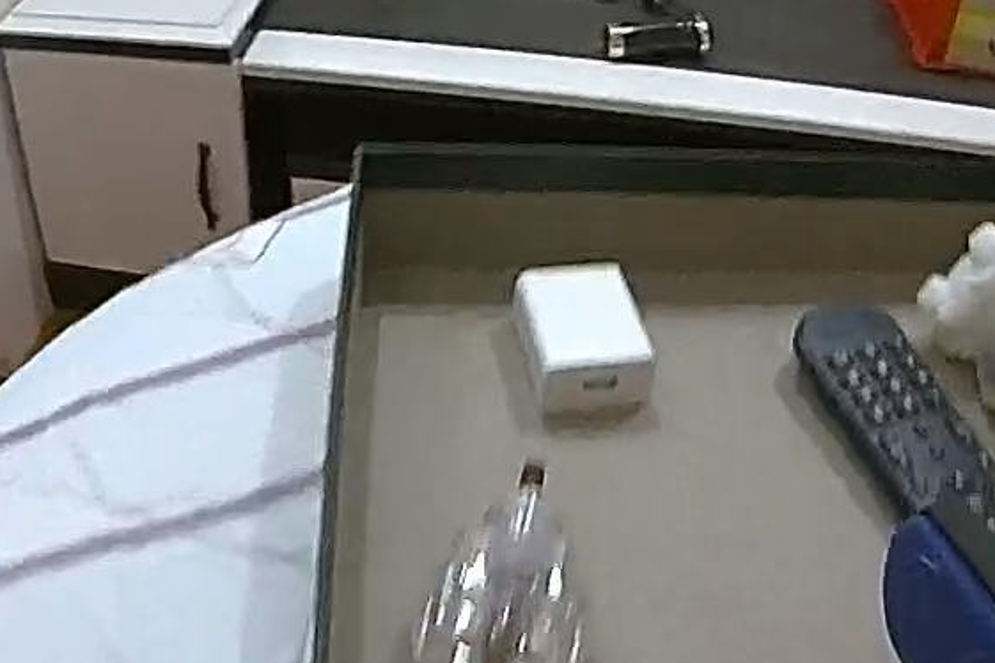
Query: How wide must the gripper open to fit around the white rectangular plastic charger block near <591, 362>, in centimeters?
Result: 4.3 cm
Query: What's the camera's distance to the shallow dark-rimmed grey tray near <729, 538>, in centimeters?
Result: 32.4 cm
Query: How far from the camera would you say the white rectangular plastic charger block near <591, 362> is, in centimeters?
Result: 35.8 cm
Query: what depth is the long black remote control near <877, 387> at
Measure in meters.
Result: 0.353 m
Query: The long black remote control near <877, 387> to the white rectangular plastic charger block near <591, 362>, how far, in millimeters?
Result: 102 mm
